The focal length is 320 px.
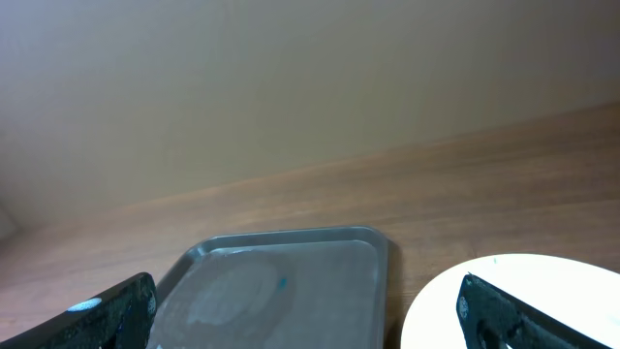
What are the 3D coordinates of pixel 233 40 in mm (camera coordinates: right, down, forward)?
(-129, -234, 552)

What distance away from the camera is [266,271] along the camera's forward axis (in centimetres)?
39.0

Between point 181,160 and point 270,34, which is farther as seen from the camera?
point 181,160

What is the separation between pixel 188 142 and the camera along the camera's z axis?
667 millimetres

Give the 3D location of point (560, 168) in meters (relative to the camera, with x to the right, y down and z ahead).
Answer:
(0.331, -0.007, 0.407)

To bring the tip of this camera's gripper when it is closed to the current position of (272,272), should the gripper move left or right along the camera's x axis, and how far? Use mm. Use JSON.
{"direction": "left", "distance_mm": 42}

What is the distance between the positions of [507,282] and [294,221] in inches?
11.28

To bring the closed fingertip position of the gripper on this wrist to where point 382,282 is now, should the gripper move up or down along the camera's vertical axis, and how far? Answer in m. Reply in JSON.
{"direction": "down", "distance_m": 0.077}

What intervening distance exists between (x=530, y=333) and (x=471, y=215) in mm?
347

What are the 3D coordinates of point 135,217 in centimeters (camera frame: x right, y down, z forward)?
(-36.8, 9.5, 66.9)

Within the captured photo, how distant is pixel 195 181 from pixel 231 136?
0.152m

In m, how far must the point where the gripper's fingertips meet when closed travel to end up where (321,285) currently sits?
0.266

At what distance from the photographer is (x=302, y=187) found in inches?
22.37

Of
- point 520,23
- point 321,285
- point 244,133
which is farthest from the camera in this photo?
point 244,133

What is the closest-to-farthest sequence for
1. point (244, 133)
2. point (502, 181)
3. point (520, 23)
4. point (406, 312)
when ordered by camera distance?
point (406, 312), point (502, 181), point (520, 23), point (244, 133)

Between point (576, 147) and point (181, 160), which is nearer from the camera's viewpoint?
point (576, 147)

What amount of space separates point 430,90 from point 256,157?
360 mm

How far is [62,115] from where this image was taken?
0.677 meters

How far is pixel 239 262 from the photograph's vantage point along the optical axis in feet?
1.383

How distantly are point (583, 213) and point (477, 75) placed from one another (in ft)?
0.931

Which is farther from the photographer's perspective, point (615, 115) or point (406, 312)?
point (615, 115)

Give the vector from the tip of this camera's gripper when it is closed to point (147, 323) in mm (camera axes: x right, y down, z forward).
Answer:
(-46, 8, -5)

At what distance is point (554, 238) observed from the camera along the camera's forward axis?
0.311 meters

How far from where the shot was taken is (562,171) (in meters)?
0.400

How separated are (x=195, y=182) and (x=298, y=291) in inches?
17.93

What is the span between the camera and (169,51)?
57.8cm

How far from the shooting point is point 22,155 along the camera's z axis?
74.6 cm
